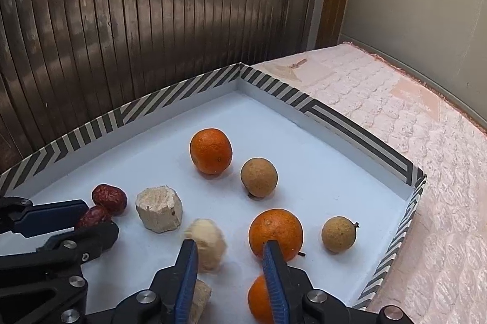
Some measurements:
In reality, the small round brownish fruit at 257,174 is 1.0 inches wide.
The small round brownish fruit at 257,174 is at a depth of 6.7 inches.
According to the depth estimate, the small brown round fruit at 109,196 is 6.3 inches from the camera.
